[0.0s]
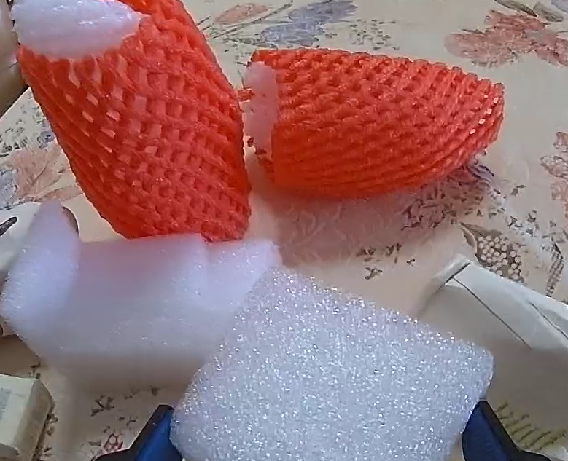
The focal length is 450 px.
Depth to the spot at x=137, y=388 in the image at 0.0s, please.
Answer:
16.6 cm
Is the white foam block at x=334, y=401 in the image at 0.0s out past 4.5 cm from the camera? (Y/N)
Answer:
Y
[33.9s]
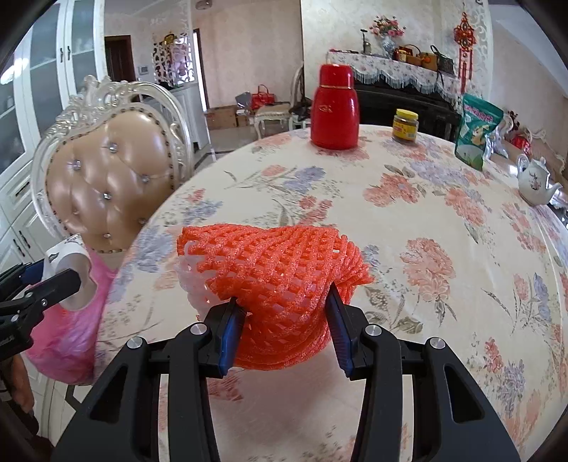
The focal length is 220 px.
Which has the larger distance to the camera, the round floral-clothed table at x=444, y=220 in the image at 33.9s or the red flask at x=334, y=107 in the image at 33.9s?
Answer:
The red flask
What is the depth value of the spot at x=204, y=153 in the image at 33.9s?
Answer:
287.8 cm
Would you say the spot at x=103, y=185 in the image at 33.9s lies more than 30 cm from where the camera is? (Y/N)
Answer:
Y
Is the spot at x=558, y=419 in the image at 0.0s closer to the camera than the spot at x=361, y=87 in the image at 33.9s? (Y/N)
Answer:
Y
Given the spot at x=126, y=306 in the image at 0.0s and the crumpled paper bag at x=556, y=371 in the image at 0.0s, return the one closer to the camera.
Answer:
The crumpled paper bag at x=556, y=371 in the image at 0.0s
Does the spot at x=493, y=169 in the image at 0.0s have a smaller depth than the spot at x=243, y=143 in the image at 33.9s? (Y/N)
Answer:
Y
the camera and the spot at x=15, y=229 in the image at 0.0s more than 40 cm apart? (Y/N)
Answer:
N
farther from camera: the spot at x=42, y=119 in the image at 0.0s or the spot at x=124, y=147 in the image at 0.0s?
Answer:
The spot at x=42, y=119 in the image at 0.0s
